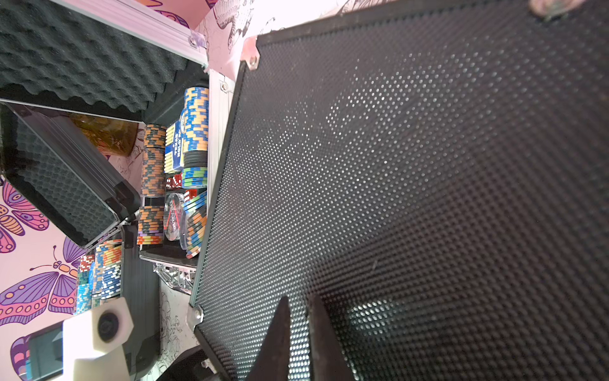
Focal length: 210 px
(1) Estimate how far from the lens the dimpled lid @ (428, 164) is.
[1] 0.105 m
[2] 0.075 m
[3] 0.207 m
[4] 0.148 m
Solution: 2
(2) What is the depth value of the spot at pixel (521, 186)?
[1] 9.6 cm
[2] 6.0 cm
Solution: 2
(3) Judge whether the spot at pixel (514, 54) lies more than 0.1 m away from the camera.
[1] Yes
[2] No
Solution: 2
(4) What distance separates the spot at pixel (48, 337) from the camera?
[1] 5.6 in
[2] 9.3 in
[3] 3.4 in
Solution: 1
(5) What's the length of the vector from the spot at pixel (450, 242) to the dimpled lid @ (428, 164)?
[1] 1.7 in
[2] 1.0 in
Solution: 2
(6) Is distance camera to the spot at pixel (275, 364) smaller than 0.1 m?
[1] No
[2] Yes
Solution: 2
